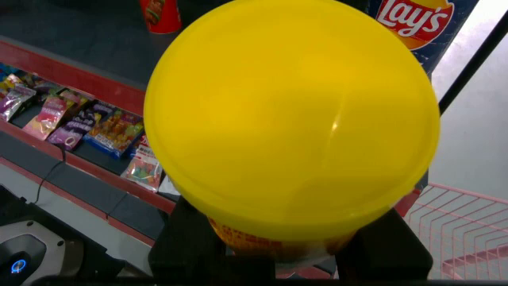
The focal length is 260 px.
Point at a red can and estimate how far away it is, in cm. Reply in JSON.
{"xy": [161, 15], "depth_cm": 45.7}
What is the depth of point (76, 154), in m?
0.82
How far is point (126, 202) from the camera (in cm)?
115.2
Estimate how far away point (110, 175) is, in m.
0.78
